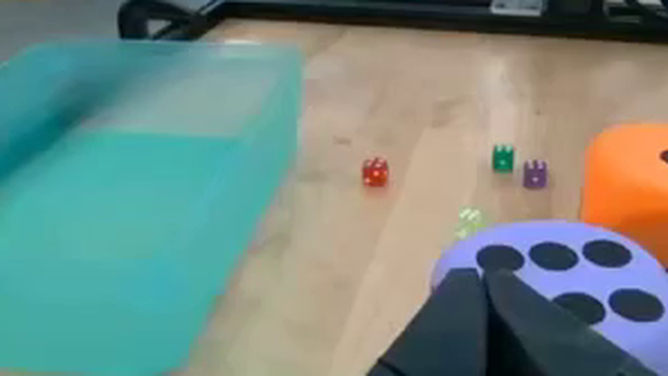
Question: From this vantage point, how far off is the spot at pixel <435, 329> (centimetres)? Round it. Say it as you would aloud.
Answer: eight centimetres

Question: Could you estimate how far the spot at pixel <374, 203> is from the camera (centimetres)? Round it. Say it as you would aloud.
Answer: forty-four centimetres

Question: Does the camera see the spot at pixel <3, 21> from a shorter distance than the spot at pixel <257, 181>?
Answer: no

